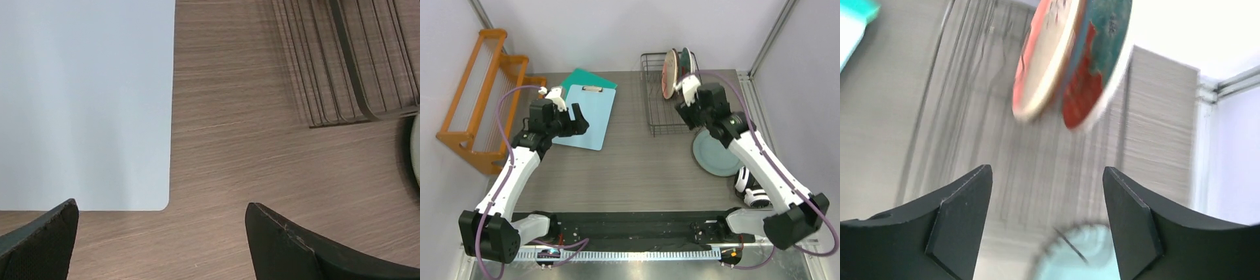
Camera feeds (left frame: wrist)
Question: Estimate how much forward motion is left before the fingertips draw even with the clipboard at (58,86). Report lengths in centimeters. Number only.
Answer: 19

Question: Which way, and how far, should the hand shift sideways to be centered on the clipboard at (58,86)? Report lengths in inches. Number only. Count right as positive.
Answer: -4

